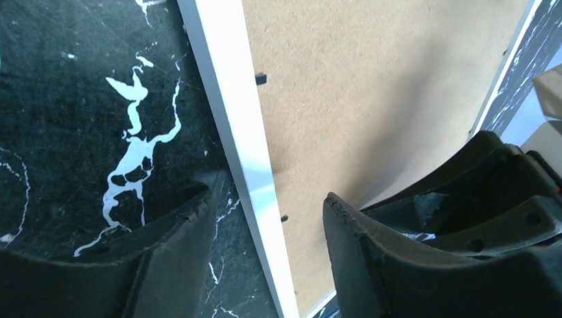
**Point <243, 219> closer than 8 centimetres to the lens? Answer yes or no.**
No.

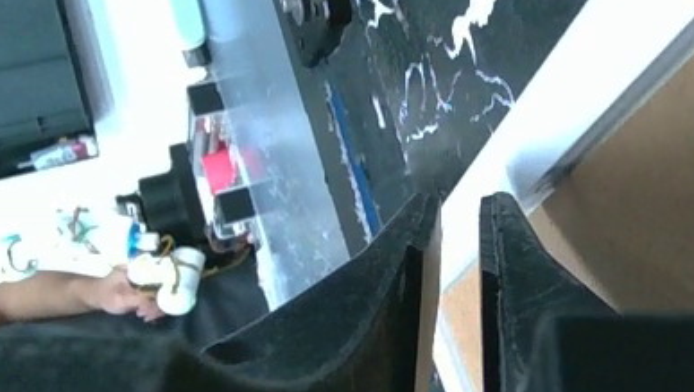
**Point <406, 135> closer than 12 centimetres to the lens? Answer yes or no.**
No.

